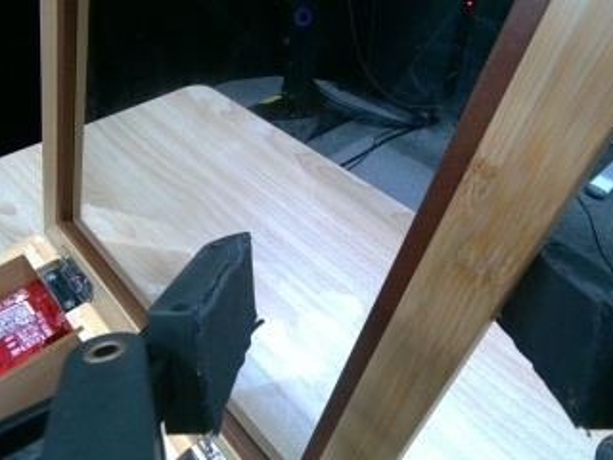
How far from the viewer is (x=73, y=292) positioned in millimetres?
224

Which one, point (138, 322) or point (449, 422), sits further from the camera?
point (449, 422)

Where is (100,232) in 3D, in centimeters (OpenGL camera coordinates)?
(-10.7, -0.1, -22.8)

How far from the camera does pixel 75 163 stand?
222 millimetres

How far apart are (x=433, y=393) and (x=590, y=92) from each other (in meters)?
0.070

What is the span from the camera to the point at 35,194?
38.9 cm

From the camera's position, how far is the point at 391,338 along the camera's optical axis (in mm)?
100

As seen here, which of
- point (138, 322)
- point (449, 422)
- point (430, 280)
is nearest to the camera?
point (430, 280)

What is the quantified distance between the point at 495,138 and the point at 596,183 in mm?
1583

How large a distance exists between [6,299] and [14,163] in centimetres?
22.9

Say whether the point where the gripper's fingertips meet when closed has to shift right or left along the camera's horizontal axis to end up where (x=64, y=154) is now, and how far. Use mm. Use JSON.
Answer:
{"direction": "left", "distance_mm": 139}

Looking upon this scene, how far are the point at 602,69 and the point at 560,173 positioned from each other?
18mm

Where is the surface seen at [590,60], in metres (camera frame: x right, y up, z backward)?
(0.047, 0.028, -0.064)

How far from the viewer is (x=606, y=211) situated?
1286mm

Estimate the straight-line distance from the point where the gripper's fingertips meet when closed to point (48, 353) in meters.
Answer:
0.173

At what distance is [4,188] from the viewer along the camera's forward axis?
395mm

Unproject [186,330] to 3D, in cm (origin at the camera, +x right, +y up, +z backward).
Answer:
(-2.0, -1.7, -7.1)

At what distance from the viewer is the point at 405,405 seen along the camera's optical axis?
0.101 metres

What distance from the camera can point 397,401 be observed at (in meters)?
0.102

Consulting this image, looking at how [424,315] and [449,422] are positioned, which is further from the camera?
[449,422]

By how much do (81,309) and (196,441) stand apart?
9.4 cm

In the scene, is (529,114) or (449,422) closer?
(529,114)

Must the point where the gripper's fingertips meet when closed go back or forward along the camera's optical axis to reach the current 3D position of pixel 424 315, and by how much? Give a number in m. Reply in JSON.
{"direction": "back", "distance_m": 0.019}

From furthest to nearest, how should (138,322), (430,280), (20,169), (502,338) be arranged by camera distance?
(20,169) → (502,338) → (138,322) → (430,280)

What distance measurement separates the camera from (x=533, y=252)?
0.077 meters

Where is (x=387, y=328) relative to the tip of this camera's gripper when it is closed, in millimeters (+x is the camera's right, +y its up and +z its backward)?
(1, -17, 11)
